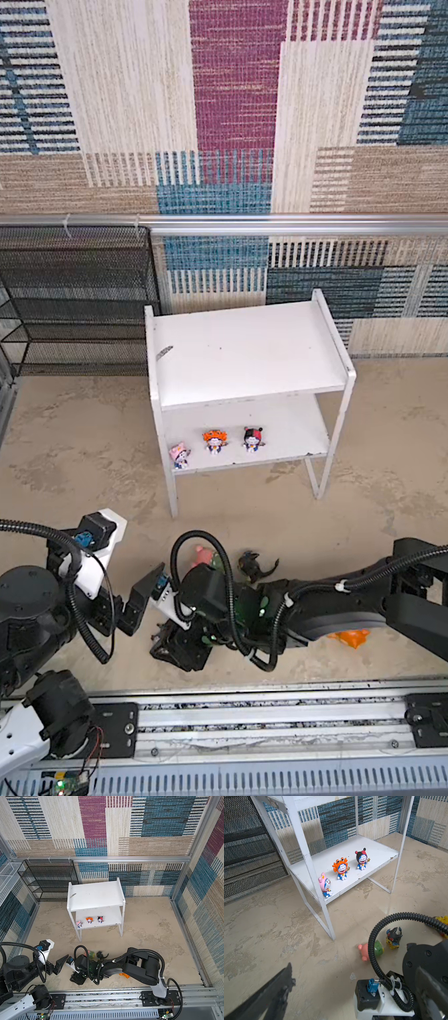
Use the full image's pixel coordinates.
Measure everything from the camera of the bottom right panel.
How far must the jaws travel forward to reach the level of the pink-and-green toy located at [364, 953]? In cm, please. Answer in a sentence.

Along the gripper's pointing direction, the pink-and-green toy located at [364, 953] lies ahead of the fingertips by 18.4 cm.

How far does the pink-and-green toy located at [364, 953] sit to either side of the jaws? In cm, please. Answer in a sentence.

Relative to the jaws, the side-to-side position of the pink-and-green toy located at [364, 953] is 3.0 cm to the right.

